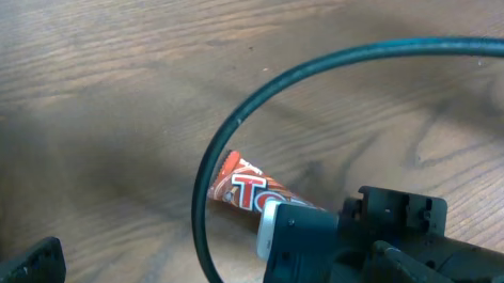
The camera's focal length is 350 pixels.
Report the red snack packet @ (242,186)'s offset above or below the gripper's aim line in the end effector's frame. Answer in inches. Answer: Down 4.4 inches
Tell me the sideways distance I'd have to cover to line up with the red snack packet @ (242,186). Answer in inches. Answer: Right 1.0 inches
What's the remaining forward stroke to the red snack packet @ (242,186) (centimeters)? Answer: 19.9 centimeters
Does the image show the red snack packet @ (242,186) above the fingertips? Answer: Yes
